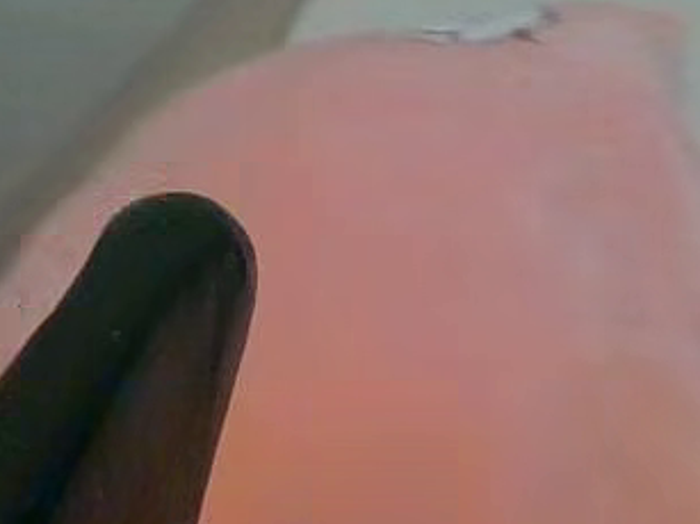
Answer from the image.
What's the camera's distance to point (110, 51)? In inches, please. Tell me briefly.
Point (110, 51) appears at a camera distance of 20.1 in.
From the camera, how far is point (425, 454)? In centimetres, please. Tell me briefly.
Seen from the camera, point (425, 454) lies at a depth of 16.6 cm.
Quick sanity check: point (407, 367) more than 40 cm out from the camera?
no
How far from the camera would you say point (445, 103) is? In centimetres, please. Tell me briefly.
The distance between the lens and point (445, 103) is 27.1 cm.
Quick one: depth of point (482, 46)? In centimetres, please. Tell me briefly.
From the viewpoint of this photo, point (482, 46) is 30.6 cm away.
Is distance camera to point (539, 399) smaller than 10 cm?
no
